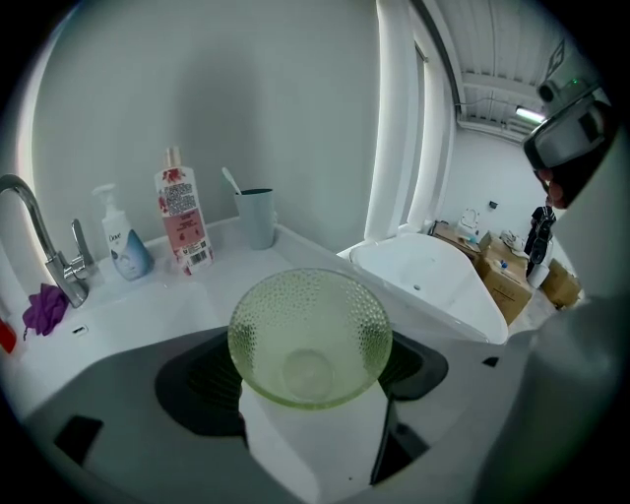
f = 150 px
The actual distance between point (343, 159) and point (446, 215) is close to 239.5 cm.
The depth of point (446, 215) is 192.8 cm.
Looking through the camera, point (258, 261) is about 28.3 cm away.
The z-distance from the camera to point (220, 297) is 20.1 cm.
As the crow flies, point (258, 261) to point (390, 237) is 102.1 cm.
